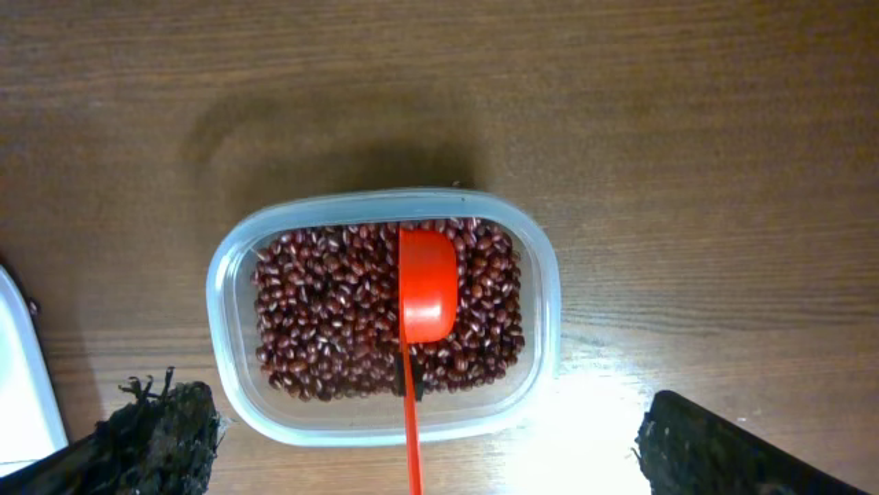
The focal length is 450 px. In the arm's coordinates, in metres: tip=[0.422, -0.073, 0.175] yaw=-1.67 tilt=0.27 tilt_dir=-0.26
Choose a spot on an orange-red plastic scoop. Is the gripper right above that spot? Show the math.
Orange-red plastic scoop: pixel (429, 261)
Going straight down, the gripper lands at: (425, 283)
Offset right in the picture ≈ 0.001 m
Offset up in the picture ≈ 0.010 m
Picture right, in the arm's axes = (cos(yaw), sin(yaw)) = (cos(-1.67), sin(-1.67)) = (-0.099, -0.995)
Picture up, in the arm's axes = (-sin(yaw), cos(yaw)) = (0.995, -0.099)
Move = offset right · picture right + offset up · picture up = 0.001 · (-0.099, -0.995) + 0.010 · (0.995, -0.099) = (0.010, -0.002) m
Goal = tip + move = (0.422, -0.073) + (0.010, -0.002) = (0.432, -0.075) m
Distance to move = √(0.010² + (-0.002)²) = 0.010 m
Lined up (within 0.02 m)? 0.010 < 0.02, so yes
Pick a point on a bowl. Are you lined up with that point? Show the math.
Bowl: pixel (359, 421)
Going straight down, the gripper lands at: (425, 283)
Offset right in the picture ≈ -0.033 m
Offset up in the picture ≈ -0.072 m
Picture right, in the arm's axes = (cos(yaw), sin(yaw)) = (cos(-1.67), sin(-1.67)) = (-0.099, -0.995)
Picture up, in the arm's axes = (-sin(yaw), cos(yaw)) = (0.995, -0.099)
Move = offset right · picture right + offset up · picture up = -0.033 · (-0.099, -0.995) + (-0.072) · (0.995, -0.099) = (-0.068, 0.040) m
Goal = tip + move = (0.422, -0.073) + (-0.068, 0.040) = (0.354, -0.033) m
Distance to move = √((-0.068)² + 0.040²) = 0.079 m
Lined up (within 0.02 m)? 0.079 ≥ 0.02, so no
